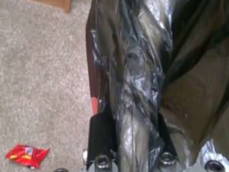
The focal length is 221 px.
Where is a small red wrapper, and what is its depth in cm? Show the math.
Pixel: (27, 154)
Opposite edges: (7, 153), (44, 159)
Size in pixels = √((44 - 7)² + (159 - 153)²) = 37 px
Physical size ≈ 7.0 cm
Depth = focal length · physical size / size in pixels = 221 · 7.0 / 37 = 41.8 cm
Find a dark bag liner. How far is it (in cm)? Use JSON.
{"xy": [133, 116], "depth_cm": 11.0}
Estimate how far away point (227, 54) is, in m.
0.201
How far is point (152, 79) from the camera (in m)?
0.115
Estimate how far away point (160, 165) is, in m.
0.104
